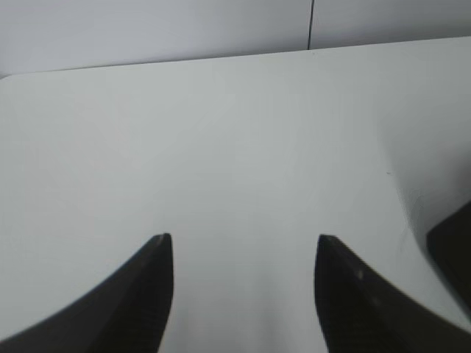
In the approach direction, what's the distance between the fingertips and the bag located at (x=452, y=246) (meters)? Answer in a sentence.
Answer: The remaining forward travel before the fingers are even with the bag located at (x=452, y=246) is 0.110 m.
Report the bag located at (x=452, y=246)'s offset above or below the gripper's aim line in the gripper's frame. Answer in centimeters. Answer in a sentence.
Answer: The up/down move of the end effector in its own frame that lines it up with the bag located at (x=452, y=246) is 6.8 cm down.
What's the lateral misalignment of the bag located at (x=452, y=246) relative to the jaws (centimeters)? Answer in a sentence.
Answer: For the fingers to line up with the bag located at (x=452, y=246), the hand should shift 14.4 cm to the right.
